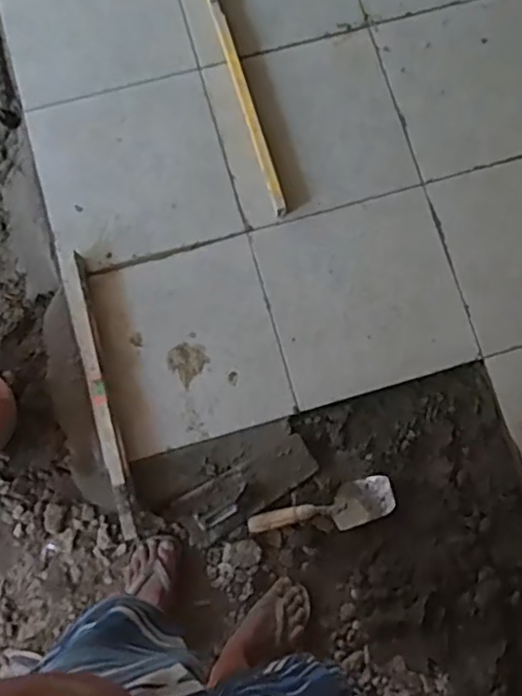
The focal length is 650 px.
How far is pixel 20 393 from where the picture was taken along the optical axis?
1.39 m

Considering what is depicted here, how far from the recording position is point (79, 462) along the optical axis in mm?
1353

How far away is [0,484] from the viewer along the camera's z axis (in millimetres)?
1397

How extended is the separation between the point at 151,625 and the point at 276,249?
2.587 ft

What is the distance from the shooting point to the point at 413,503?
1304 millimetres

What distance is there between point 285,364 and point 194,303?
0.23 m

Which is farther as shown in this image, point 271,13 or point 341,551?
point 271,13

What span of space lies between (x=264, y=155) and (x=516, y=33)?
0.67 m

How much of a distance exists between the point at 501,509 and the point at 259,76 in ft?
3.58

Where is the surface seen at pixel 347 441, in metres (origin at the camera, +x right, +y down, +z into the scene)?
(0.182, 0.195, 1.351)

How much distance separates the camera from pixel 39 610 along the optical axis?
4.481ft

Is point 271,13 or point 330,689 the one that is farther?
point 271,13

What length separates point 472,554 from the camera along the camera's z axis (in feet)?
4.22

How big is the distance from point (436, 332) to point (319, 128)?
525mm

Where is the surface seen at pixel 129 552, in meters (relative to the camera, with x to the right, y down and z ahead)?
(-0.263, 0.411, 1.346)

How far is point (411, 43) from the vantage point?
146.5cm

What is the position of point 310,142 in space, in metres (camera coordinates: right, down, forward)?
(0.110, -0.456, 1.421)

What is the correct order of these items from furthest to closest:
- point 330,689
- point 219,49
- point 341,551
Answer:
point 219,49, point 341,551, point 330,689

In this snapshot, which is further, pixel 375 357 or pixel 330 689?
pixel 375 357

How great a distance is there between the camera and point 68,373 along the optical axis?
1.37 m

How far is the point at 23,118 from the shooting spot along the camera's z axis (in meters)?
1.47

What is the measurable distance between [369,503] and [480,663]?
37.0 centimetres

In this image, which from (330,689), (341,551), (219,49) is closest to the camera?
(330,689)
